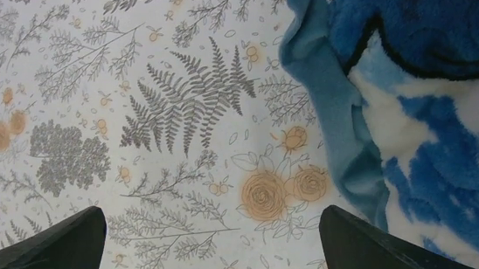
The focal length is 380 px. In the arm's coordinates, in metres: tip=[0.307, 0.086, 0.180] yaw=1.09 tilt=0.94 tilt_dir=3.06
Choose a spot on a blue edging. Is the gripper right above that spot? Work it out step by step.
Blue edging: pixel (329, 93)
Spot straight below the gripper: (316, 183)
Offset right in the picture ≈ 0.029 m
Offset up in the picture ≈ 0.057 m
Picture right, in the arm's axes = (cos(yaw), sin(yaw)) = (cos(1.09), sin(1.09)) = (0.462, 0.887)
Picture up, in the arm's axes = (-sin(yaw), cos(yaw)) = (-0.887, 0.462)
Move = offset right × picture right + offset up × picture up = 0.029 × (0.462, 0.887) + 0.057 × (-0.887, 0.462) = (-0.037, 0.052) m
Target = tip + move = (0.307, 0.086) + (-0.037, 0.052) = (0.270, 0.138) m
Distance to move = √((-0.037)² + 0.052²) = 0.064 m
Lined up (within 0.02 m)? 0.064 ≥ 0.02, so no
